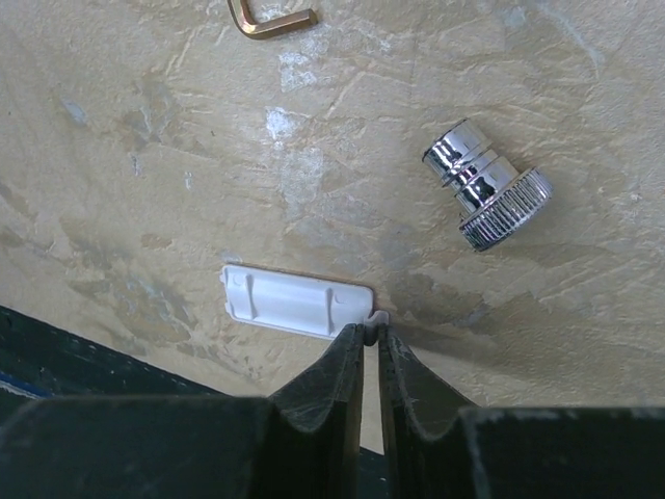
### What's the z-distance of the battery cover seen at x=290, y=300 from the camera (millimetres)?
About 160 millimetres

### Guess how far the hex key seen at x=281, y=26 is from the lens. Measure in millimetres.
About 118 millimetres

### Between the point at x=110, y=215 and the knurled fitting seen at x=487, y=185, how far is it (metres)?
About 0.140 metres

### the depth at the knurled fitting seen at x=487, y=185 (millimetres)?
About 101 millimetres

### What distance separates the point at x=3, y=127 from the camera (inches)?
About 6.9 inches

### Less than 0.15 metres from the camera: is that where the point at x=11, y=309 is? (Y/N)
N

